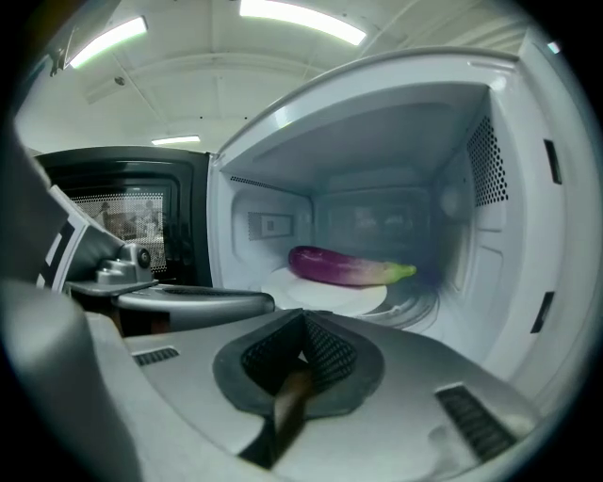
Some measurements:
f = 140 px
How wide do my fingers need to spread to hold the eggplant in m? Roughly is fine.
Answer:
Approx. 0.03 m.
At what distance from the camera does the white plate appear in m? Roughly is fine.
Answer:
Approx. 0.17 m.
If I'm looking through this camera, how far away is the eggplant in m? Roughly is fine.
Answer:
Approx. 0.19 m.
